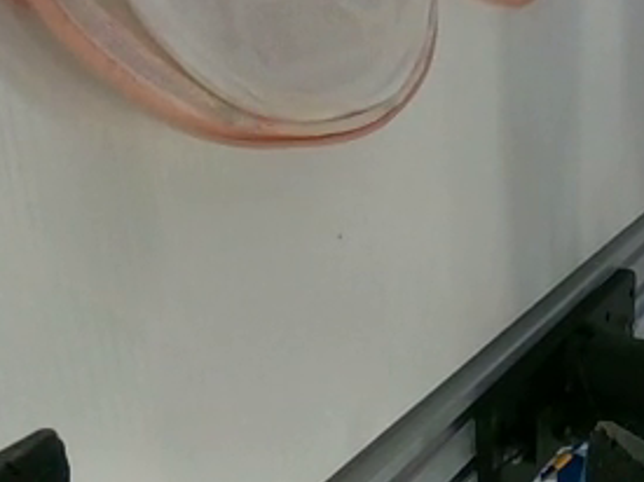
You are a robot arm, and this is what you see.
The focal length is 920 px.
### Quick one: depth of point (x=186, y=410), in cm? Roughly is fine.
28 centimetres

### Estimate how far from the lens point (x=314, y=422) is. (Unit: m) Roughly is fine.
0.34 metres

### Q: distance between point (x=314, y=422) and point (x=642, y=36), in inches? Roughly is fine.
14 inches

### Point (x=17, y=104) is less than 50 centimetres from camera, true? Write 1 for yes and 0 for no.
1

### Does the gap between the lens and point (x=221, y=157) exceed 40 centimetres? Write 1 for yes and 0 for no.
0

